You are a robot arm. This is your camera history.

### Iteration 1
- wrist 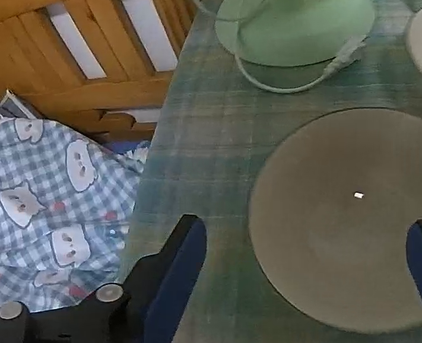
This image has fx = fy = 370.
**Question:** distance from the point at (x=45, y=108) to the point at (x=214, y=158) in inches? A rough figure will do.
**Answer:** 25 in


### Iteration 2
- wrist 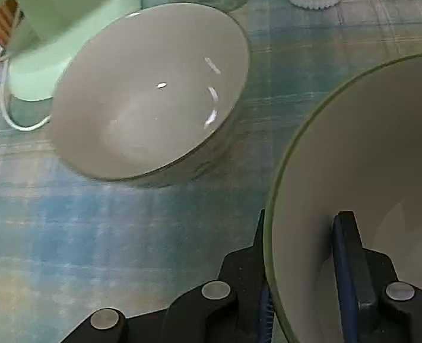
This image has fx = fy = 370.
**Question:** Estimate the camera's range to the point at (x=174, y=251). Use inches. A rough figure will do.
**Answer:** 9 in

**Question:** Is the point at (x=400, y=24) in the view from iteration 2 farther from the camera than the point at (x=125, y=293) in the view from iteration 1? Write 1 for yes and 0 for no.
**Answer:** 1

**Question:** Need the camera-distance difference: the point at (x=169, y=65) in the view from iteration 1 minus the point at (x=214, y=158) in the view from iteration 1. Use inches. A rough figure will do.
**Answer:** 13 in

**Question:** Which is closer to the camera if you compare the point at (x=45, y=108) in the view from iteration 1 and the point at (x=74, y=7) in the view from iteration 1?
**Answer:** the point at (x=74, y=7) in the view from iteration 1

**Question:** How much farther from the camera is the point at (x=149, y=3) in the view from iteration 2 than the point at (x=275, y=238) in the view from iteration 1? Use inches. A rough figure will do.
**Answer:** 6 in

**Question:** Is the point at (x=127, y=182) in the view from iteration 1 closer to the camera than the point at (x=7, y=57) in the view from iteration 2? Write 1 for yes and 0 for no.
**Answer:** 0

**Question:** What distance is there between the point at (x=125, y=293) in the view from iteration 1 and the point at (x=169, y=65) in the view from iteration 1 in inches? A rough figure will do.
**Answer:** 23 in

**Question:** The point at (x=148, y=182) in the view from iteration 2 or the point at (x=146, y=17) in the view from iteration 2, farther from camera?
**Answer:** the point at (x=146, y=17) in the view from iteration 2

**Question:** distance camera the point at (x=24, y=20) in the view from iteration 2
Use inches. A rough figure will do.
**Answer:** 15 in

